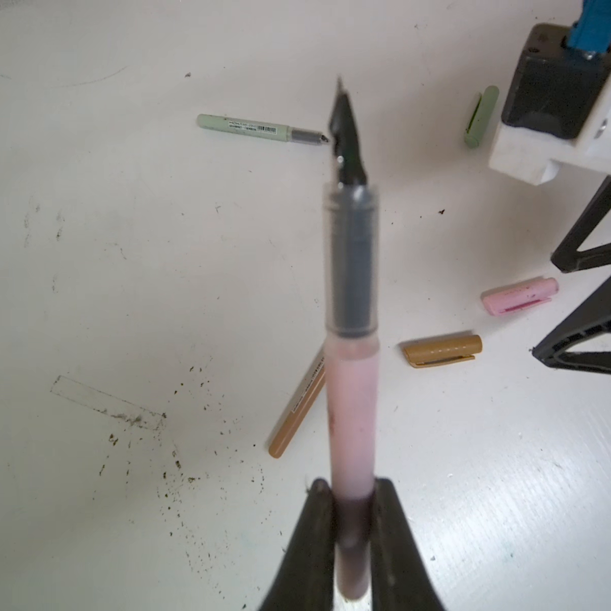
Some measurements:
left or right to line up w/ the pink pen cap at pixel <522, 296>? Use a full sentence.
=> To reach the pink pen cap at pixel <522, 296>, the hand has to go right.
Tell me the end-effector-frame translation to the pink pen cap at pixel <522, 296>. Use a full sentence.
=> The hand-frame displacement from the fingertips to the pink pen cap at pixel <522, 296> is 13.1 centimeters to the right, 2.6 centimeters down and 17.6 centimeters forward.
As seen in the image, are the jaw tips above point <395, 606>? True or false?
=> True.
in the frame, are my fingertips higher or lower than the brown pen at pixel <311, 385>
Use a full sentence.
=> The fingertips are lower in the frame.
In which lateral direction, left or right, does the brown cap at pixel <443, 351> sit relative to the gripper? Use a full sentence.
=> Horizontally, the brown cap at pixel <443, 351> is offset from the gripper to the right.
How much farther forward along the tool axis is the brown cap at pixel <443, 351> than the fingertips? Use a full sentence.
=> Moving straight along its axis, the tool tip reaches the level of the brown cap at pixel <443, 351> after 14.5 centimeters.
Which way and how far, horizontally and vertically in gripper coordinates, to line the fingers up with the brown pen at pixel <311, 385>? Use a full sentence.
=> The in-plane displacement from the gripper axis to the brown pen at pixel <311, 385> amounts to 3.0 centimeters to the left and 7.1 centimeters down.
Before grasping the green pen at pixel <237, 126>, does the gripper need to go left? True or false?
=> true
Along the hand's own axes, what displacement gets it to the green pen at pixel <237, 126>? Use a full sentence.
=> The fingertips will meet the green pen at pixel <237, 126> after a gripper-frame move of 10.0 centimeters to the left, 8.4 centimeters up and 26.5 centimeters forward.
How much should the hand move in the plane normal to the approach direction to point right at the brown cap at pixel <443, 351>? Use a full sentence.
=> To center the brown cap at pixel <443, 351> on the tool axis, the gripper moves 6.6 centimeters to the right and 5.2 centimeters down.
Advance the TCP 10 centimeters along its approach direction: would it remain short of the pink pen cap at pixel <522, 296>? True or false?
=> true
